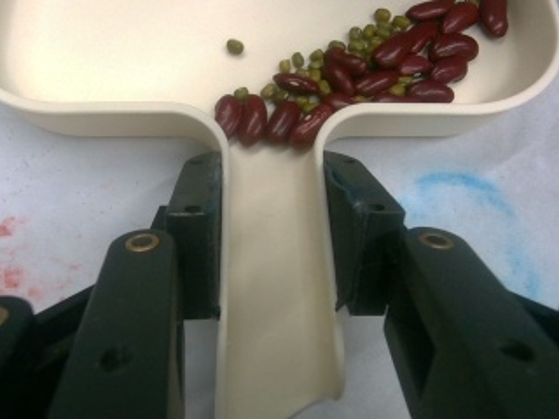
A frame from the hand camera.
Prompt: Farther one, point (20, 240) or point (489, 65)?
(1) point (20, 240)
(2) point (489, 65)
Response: (2)

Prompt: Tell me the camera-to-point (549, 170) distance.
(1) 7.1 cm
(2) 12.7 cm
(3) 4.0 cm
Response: (2)

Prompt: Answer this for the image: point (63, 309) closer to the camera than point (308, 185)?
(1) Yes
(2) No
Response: (1)

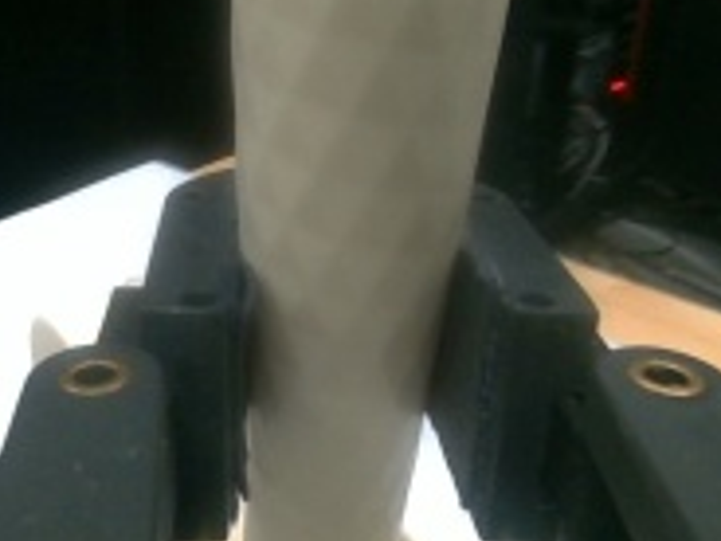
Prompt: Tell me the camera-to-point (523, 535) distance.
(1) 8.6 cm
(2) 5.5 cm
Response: (1)

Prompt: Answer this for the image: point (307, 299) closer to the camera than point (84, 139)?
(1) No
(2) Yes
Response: (2)

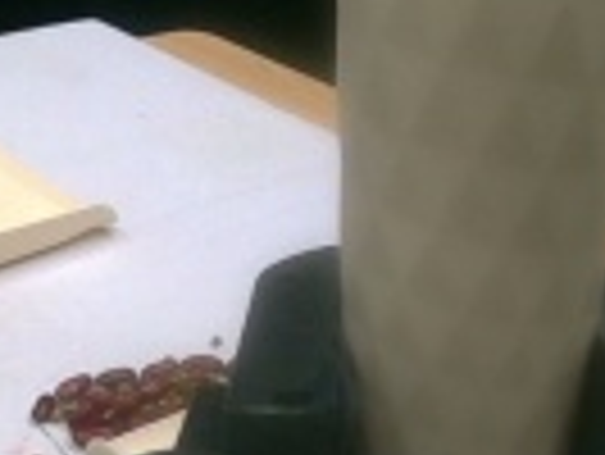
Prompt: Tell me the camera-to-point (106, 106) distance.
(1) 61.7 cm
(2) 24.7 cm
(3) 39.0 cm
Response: (1)

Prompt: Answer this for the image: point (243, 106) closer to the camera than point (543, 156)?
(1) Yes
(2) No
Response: (2)

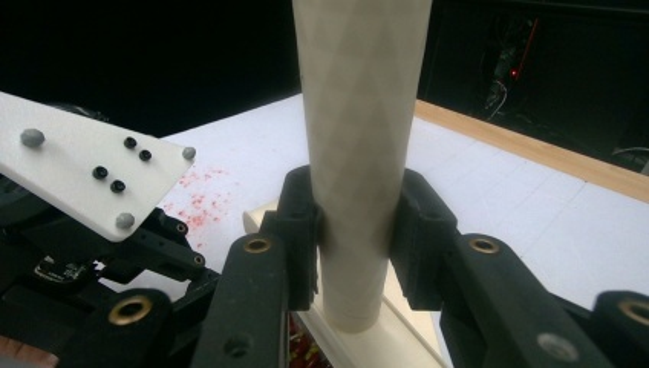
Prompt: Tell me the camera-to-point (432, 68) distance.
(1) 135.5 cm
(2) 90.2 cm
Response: (1)

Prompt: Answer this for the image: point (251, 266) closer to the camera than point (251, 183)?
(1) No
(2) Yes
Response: (2)

